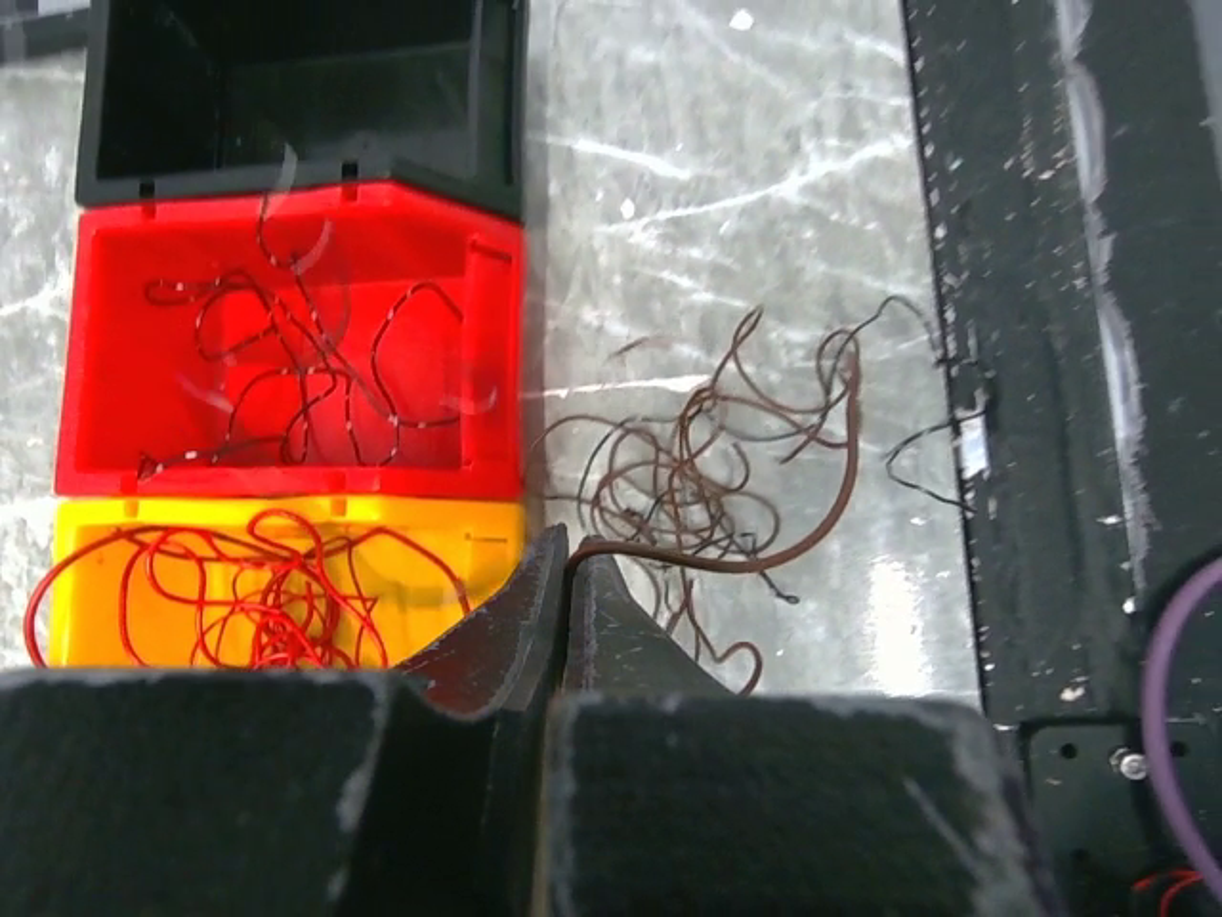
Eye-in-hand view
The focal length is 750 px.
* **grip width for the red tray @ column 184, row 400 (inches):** 4.7
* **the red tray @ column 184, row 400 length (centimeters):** 18.3
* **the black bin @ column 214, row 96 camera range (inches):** 14.9
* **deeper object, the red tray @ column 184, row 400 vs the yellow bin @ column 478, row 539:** red tray
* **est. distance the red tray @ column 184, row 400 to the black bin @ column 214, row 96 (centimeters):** 16.1
